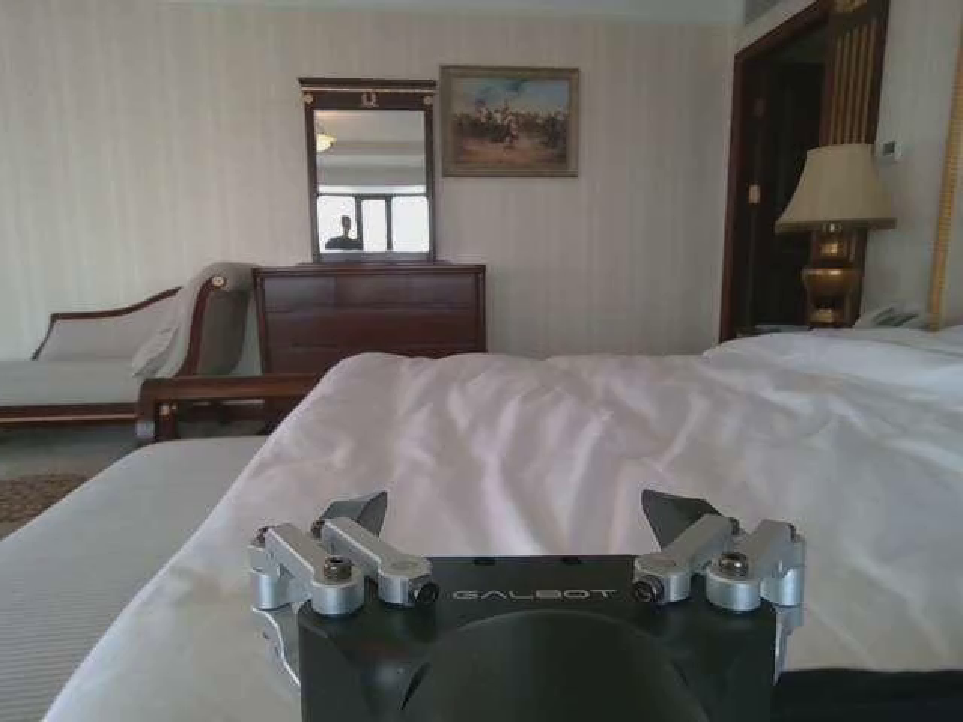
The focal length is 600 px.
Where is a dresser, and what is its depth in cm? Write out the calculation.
Position in the image: (322, 312)
Edges: (259, 322), (483, 305)
Size in pixels = √((483 − 259)² + (322 − 305)²) = 225 px
True size ≈ 113.0 cm
Depth = focal length × true size ÷ size in pixels = 600 × 113.0 ÷ 225 = 301.3 cm
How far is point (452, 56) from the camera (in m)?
3.341
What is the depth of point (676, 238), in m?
3.689
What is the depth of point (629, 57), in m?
3.473
